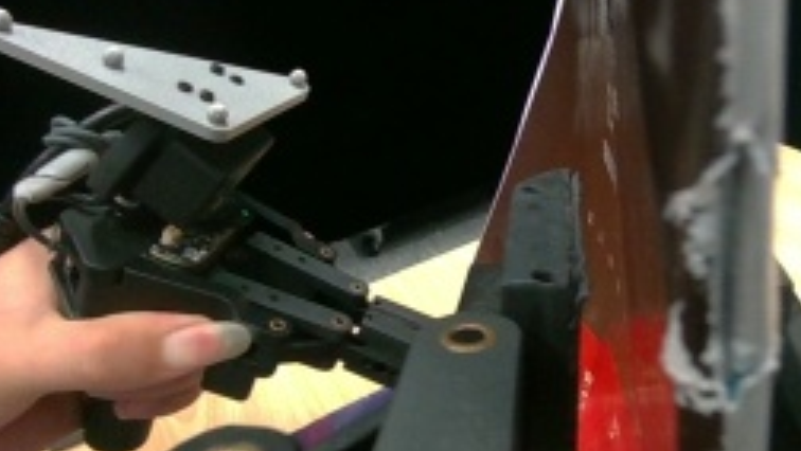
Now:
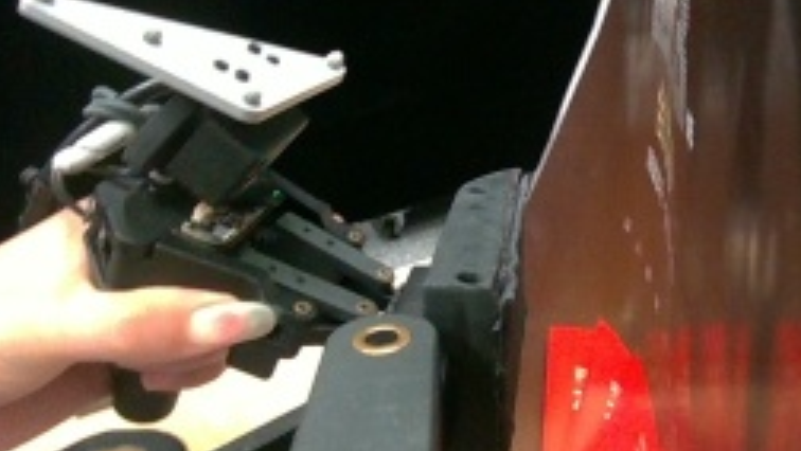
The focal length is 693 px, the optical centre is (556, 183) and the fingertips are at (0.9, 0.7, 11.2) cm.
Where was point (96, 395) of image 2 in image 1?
[67, 428]
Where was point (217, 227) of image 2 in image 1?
[187, 249]
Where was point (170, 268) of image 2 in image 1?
[140, 292]
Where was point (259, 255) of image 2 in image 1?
[230, 275]
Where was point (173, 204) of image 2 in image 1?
[140, 229]
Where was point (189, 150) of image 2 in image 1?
[155, 174]
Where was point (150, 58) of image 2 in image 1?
[113, 82]
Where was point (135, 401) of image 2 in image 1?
[107, 432]
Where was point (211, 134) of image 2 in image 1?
[177, 157]
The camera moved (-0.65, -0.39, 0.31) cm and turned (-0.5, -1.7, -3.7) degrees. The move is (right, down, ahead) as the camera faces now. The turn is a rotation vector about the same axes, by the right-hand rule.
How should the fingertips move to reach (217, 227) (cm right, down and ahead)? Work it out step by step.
In image 1: (187, 249)
Lens distortion: small
Without the rotation = (187, 249) rotated by (0.5, 1.7, 3.7) degrees = (210, 219)
Parallax in y = 219 − 227 = -8 px, too small to triangulate
Depth by eye ≈ 23.6 cm
Right of the camera = (x − centre x) × depth / focal length = (217 − 556) × 23.6 / 693 = -11.5 cm
Down from the camera = (y − centre y) × depth / focal length = (227 − 183) × 23.6 / 693 = 1.5 cm
From the fingertips = (right, down, depth) − fingertips = (-11.5, 1.5, 23.6) − (0.9, 0.7, 11.2) = (-12.4, 0.8, 12.4) cm
Between the fingers? no
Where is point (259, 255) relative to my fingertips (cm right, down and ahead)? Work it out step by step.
In image 1: (230, 275)
Lens distortion: small
Without the rotation = (230, 275) rotated by (0.5, 1.7, 3.7) degrees = (250, 247)
Parallax in x = 250 − 259 = -9 px, too small to triangulate
Depth by eye ≈ 24.2 cm
Right of the camera = (x − centre x) × depth / focal length = (259 − 556) × 24.2 / 693 = -10.4 cm
Down from the camera = (y − centre y) × depth / focal length = (255 − 183) × 24.2 / 693 = 2.5 cm
From the fingertips = (right, down, depth) − fingertips = (-10.4, 2.5, 24.2) − (0.9, 0.7, 11.2) = (-11.3, 1.8, 13.0) cm
Between the fingers? no
